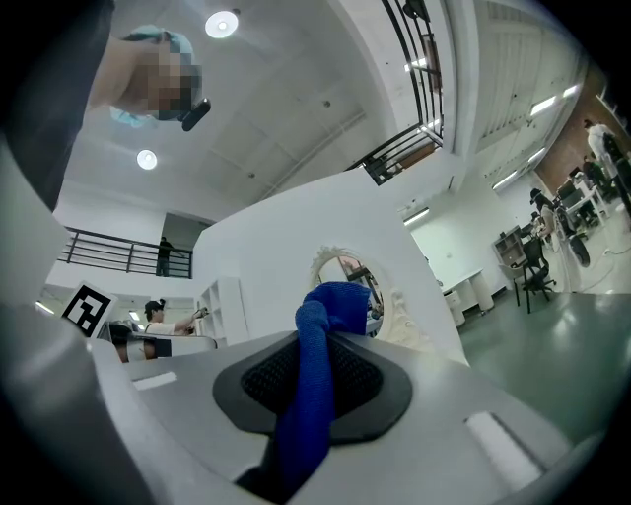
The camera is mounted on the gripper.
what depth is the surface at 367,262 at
81.0 cm
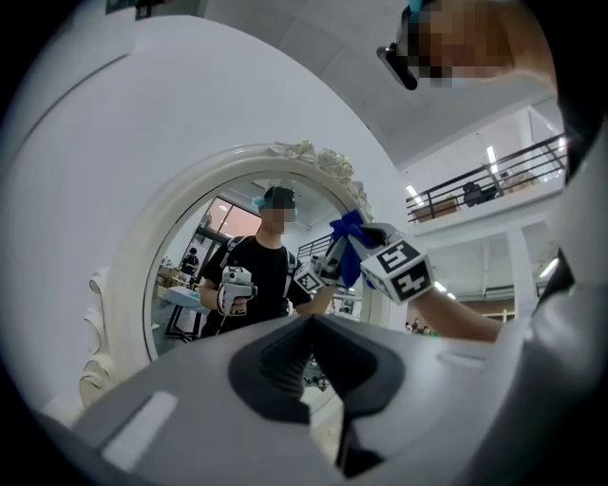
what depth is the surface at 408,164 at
297.8 cm
